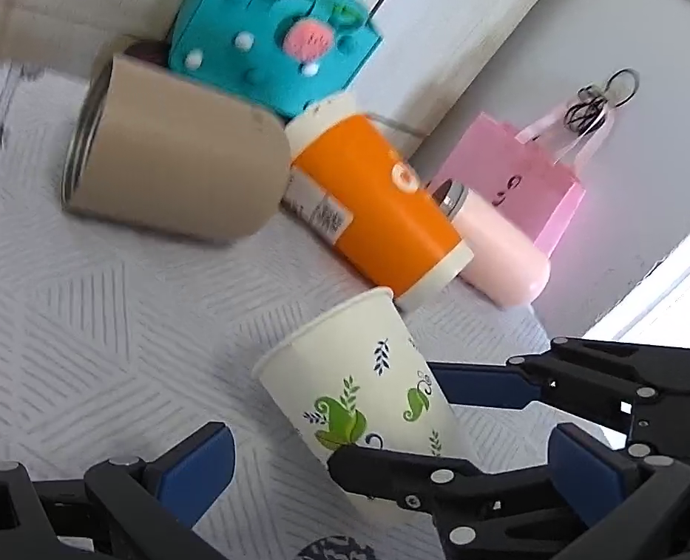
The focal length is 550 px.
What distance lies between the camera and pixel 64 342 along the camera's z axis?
0.654ft

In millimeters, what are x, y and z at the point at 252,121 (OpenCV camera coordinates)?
(-46, -78, 263)

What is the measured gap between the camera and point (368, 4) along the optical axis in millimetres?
1000

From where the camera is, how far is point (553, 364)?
0.213 metres

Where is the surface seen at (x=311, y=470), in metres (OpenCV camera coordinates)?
(-0.015, 0.081, 0.226)

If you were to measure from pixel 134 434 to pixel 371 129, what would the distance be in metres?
0.236

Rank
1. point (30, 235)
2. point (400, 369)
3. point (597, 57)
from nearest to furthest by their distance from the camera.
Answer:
point (400, 369) < point (30, 235) < point (597, 57)

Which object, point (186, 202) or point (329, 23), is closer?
point (186, 202)

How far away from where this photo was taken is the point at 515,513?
0.136m

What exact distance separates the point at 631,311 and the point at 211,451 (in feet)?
3.174

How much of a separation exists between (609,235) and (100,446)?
95.7 cm

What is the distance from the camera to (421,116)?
1298 mm

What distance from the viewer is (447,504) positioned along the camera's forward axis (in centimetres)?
14.3

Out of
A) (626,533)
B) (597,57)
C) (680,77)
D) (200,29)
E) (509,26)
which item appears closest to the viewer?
(626,533)

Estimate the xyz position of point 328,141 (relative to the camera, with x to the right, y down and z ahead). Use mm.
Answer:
(-10, -84, 326)

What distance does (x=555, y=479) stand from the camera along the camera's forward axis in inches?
5.23

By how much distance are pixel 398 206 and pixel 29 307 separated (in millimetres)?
215

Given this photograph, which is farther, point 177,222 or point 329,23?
point 329,23

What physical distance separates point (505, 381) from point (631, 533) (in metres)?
0.154

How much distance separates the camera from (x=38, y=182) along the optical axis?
9.73 inches

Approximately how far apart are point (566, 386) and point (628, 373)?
2.7 centimetres

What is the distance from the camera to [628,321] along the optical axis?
3.070ft

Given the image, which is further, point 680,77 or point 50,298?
point 680,77
